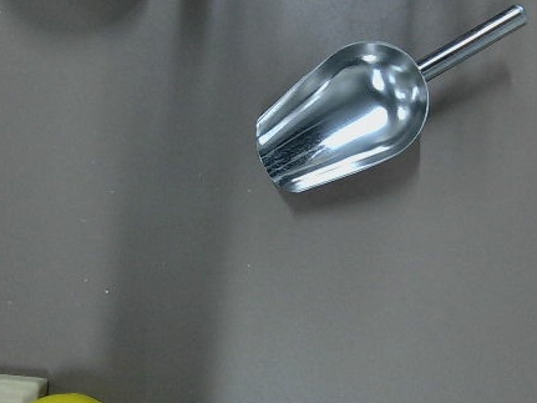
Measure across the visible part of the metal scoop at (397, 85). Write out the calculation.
Real size ≈ 23.8 cm
Edges: (262, 162), (524, 13)
Apparent size = √((524 - 262)² + (162 - 13)²) = 301 px
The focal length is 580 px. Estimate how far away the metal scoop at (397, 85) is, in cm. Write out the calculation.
Distance from the camera = focal length × real size / apparent size = 580 × 23.8 / 301 = 45.9 cm
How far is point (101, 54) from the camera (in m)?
0.499
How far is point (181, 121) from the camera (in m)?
0.493
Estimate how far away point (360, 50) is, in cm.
46.1
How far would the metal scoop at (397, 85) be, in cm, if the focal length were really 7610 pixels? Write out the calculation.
Distance from the camera = focal length × real size / apparent size = 7610 × 23.8 / 301 = 601.7 cm
